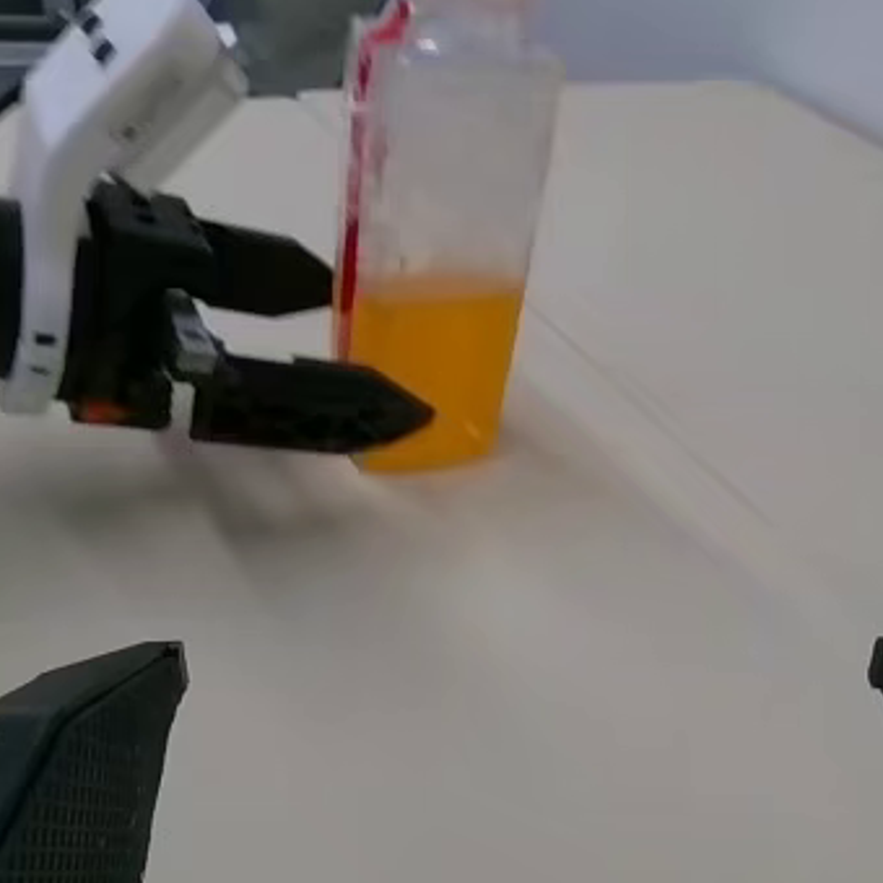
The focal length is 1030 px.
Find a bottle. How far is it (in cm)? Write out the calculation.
Position in the image: (450, 216)
Edges: (345, 204), (539, 222)
Size in pixels = √((539 - 345)² + (222 - 204)²) = 195 px
Physical size ≈ 5.8 cm
Distance = focal length × physical size / size in pixels = 1030 × 5.8 / 195 = 30.6 cm
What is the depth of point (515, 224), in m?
0.302
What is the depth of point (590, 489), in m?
0.348
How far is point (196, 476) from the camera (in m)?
0.327
